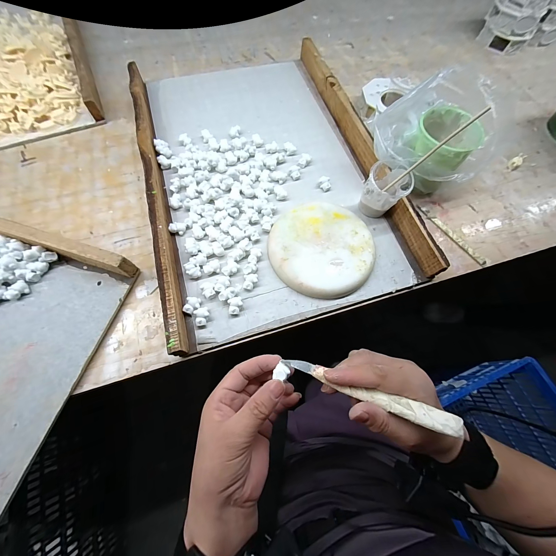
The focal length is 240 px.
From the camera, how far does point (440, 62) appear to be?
609 millimetres

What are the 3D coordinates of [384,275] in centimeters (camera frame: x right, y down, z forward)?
(16.8, -0.4, 38.3)

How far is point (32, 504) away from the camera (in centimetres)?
60.0

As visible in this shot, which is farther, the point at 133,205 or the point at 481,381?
the point at 481,381

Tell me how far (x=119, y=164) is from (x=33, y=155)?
161mm

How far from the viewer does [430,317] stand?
46.30 inches

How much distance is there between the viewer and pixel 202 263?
364 mm

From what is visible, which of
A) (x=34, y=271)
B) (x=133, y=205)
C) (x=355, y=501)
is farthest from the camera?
(x=133, y=205)

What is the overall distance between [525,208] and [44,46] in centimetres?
104.7

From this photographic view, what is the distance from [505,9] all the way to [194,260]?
941 mm

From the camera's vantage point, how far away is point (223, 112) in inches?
19.95

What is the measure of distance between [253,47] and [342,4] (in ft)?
1.131

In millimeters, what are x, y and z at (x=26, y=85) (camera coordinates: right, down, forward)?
(-497, -381, 482)

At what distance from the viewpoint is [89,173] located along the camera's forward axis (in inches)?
17.34

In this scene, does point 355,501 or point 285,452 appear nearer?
point 355,501

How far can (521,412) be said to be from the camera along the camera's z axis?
831mm

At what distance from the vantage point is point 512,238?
431 mm

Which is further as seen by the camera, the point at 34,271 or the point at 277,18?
the point at 277,18

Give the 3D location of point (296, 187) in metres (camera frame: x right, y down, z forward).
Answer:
(0.033, -0.164, 0.439)

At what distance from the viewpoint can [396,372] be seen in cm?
21.3

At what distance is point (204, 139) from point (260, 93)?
0.180 metres

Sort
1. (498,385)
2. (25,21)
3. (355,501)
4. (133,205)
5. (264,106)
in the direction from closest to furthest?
(355,501) → (133,205) → (264,106) → (25,21) → (498,385)

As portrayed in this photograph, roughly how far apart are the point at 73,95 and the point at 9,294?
420 millimetres
